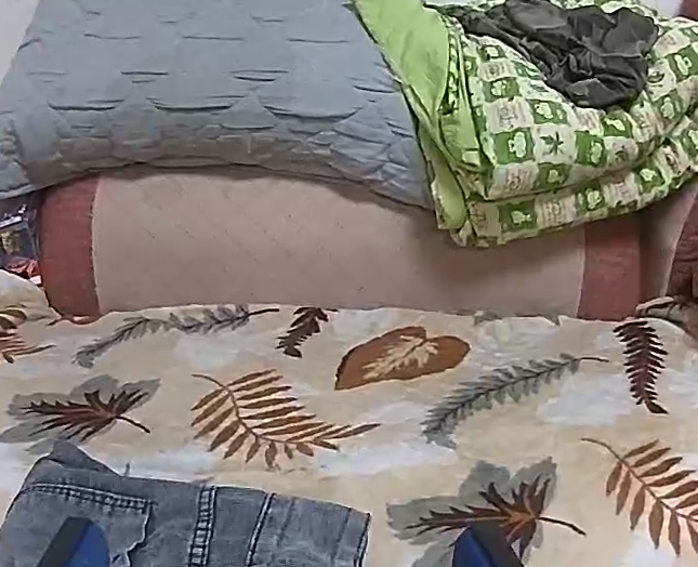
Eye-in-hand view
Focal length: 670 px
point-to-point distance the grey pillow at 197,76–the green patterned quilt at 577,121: 45.1 centimetres
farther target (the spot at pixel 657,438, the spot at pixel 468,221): the spot at pixel 468,221
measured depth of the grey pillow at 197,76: 77.9 centimetres
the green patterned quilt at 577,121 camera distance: 70.4 centimetres
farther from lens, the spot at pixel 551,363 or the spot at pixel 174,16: the spot at pixel 174,16
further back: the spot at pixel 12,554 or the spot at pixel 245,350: the spot at pixel 245,350
